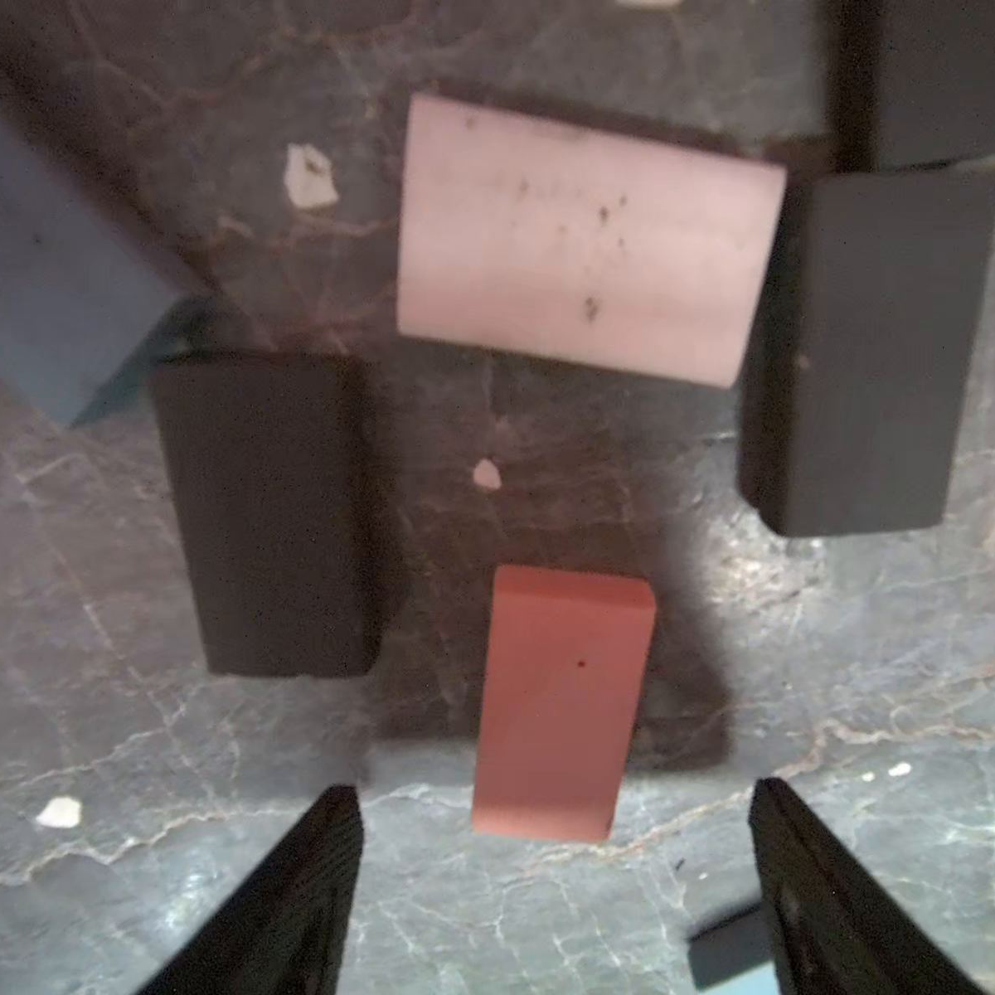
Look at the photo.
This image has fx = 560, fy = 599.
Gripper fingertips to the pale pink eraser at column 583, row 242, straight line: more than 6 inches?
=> No
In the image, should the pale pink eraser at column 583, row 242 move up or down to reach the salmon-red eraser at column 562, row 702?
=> Down
